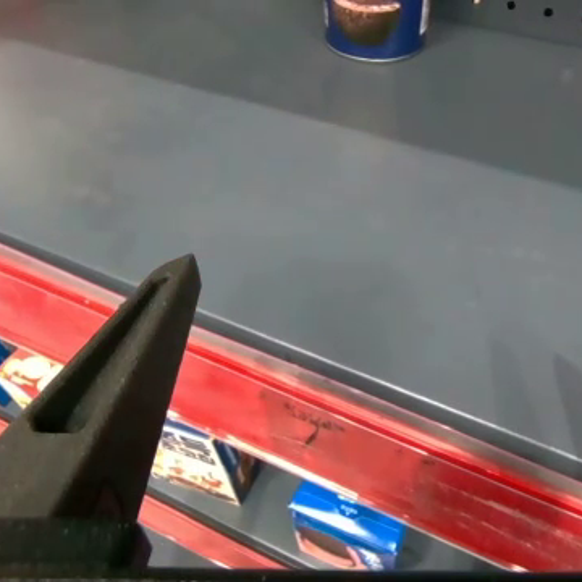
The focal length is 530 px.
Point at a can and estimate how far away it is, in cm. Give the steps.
Pixel: (375, 26)
Opposite edges: (327, 30), (425, 30)
Size in pixels = 425 − 327 = 98 px
Physical size ≈ 5.8 cm
Distance from the camera = focal length × physical size ÷ size in pixels = 530 × 5.8 ÷ 98 = 31.4 cm
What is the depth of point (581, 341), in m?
0.180
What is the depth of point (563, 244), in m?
0.206
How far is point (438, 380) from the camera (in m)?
0.171
